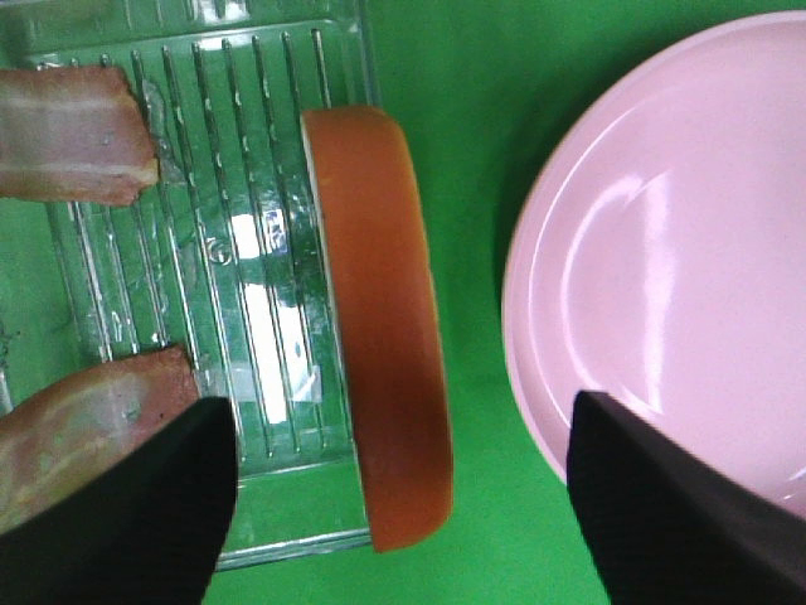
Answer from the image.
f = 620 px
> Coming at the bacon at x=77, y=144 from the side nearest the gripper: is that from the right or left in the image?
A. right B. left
A. right
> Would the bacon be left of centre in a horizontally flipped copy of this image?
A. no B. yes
A. no
